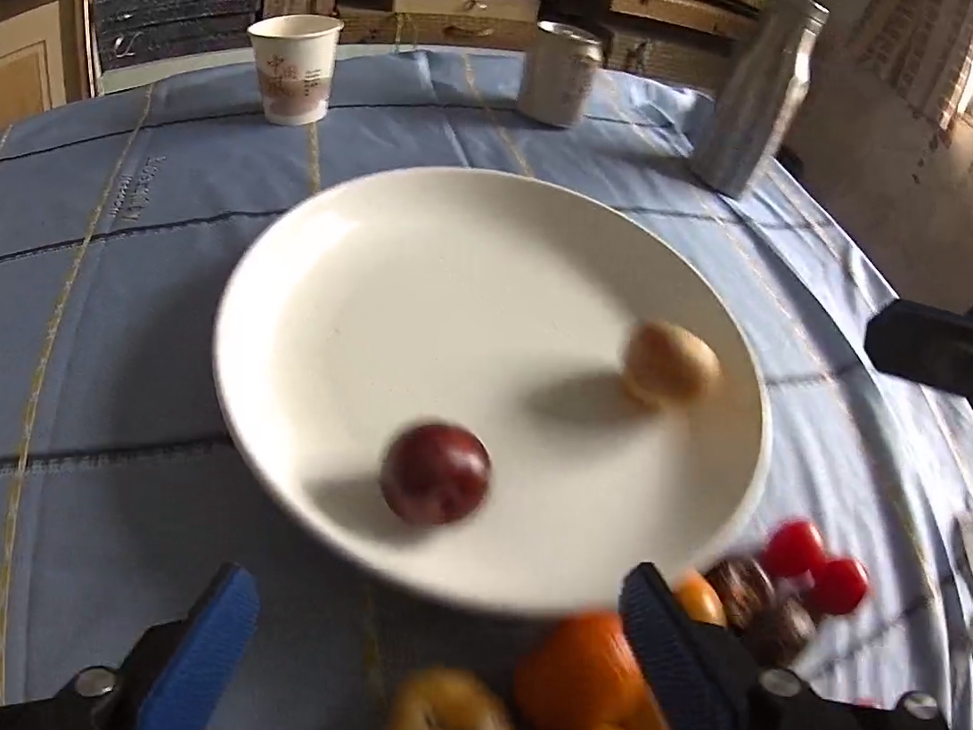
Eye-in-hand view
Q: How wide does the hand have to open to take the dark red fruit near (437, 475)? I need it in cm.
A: About 3.8 centimeters
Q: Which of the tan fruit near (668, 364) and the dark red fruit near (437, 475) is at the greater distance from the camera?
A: The tan fruit
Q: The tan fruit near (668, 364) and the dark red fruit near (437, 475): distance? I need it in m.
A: About 0.123 meters
